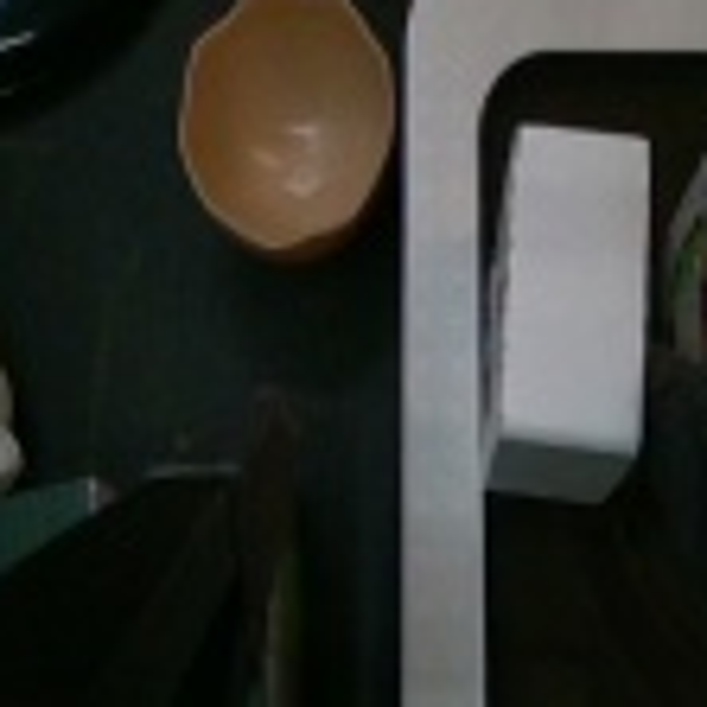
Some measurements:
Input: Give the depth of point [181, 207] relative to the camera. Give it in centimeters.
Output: I'd estimate 22.4 cm.
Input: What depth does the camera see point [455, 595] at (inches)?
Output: The camera is 6.8 in from point [455, 595].
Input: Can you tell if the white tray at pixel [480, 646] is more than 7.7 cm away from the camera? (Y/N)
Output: Y
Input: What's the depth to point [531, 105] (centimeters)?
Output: I'd estimate 19.1 cm.
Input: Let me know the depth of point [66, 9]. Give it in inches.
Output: Close to 8.8 in.
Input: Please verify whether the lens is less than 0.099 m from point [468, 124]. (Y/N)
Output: N
